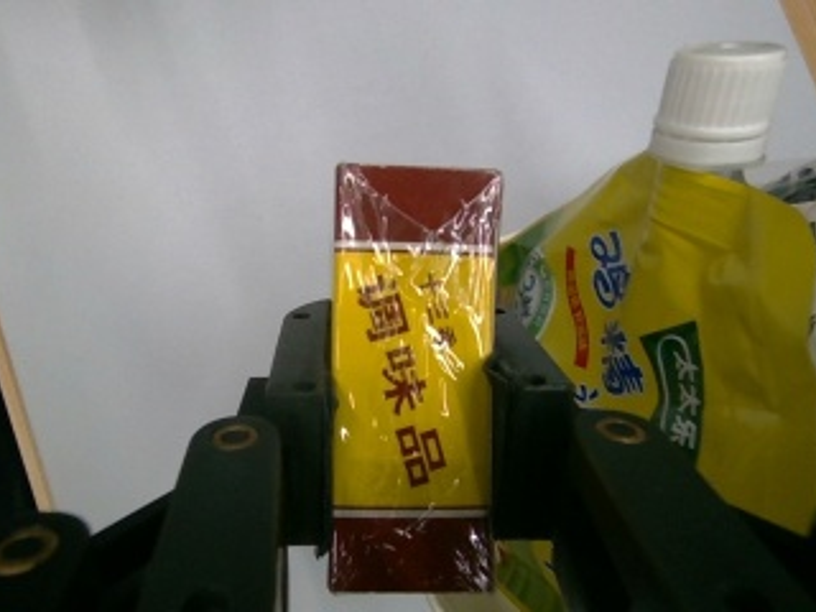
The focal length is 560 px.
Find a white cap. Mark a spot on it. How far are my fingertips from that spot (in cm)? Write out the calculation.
Where the fingertips would meet: pixel (390, 338), depth ≈ 11.2 cm
White cap: pixel (722, 80), depth ≈ 10.4 cm
Forward = object depth - fingertip depth = 10.4 - 11.2 = -0.8 cm
Right of the fingertips ≈ 6.2 cm
Down from the fingertips ≈ -4.9 cm
Straight-line distance = √(forward² + right² + down²) = √((-0.8)² + 6.2² + (-4.9)²) = 7.9 cm
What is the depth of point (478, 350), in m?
0.08
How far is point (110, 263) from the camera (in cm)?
28.8
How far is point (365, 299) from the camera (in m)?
0.08
